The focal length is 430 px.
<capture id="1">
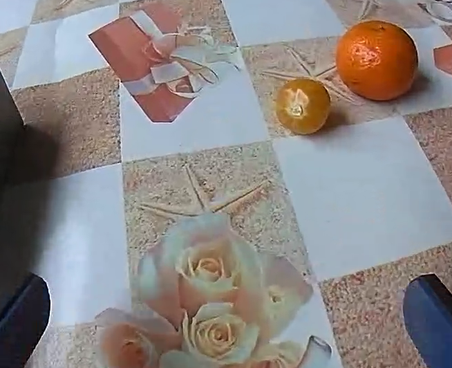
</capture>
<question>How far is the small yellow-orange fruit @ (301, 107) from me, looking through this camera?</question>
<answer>16.6cm</answer>
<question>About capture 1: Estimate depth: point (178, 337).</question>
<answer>13.2cm</answer>
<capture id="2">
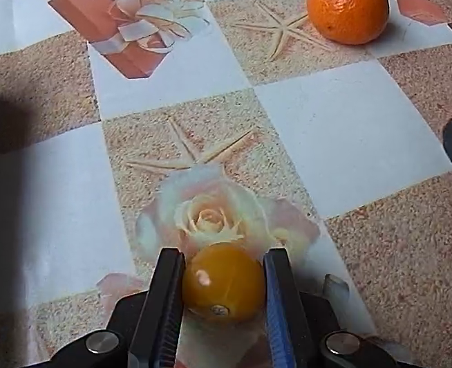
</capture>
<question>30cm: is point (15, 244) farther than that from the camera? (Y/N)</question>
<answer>N</answer>
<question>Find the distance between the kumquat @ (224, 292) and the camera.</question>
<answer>10.8cm</answer>
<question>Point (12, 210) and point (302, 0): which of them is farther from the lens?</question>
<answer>point (302, 0)</answer>
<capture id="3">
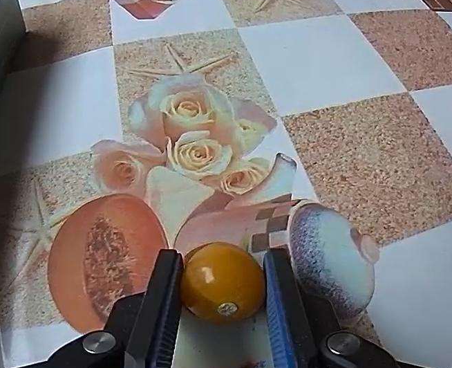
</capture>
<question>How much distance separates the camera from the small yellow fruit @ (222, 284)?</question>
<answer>10.9cm</answer>
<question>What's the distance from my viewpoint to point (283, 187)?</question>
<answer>15.0cm</answer>
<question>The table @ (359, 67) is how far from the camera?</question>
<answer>18.8cm</answer>
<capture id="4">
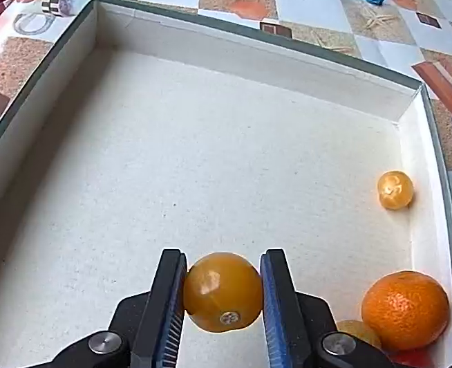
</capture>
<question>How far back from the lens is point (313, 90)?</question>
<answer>25.4cm</answer>
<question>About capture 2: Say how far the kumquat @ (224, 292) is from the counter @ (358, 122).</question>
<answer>9.3cm</answer>
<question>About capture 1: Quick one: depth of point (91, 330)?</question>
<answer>13.4cm</answer>
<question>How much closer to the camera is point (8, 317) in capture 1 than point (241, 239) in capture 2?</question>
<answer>4.9cm</answer>
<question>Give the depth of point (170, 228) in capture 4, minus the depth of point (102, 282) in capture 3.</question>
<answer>5.9cm</answer>
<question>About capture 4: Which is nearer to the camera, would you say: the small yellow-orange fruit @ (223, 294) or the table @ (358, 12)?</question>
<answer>the small yellow-orange fruit</answer>
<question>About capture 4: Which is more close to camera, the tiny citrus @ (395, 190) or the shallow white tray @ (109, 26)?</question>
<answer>the tiny citrus</answer>
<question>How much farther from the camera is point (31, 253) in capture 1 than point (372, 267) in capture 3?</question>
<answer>2.0cm</answer>
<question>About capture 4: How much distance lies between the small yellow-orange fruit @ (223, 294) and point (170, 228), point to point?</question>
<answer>8.4cm</answer>
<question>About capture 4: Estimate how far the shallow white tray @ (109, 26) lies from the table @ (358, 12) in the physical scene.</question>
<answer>21.7cm</answer>
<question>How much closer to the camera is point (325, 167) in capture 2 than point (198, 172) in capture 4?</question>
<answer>5.6cm</answer>
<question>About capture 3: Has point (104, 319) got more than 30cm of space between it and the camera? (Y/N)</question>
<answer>N</answer>
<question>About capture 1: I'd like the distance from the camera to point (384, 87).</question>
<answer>17.5cm</answer>
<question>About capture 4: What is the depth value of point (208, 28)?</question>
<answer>23.4cm</answer>
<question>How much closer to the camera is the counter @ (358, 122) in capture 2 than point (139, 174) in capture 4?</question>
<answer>3.7cm</answer>
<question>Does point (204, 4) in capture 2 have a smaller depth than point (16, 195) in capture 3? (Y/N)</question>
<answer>N</answer>
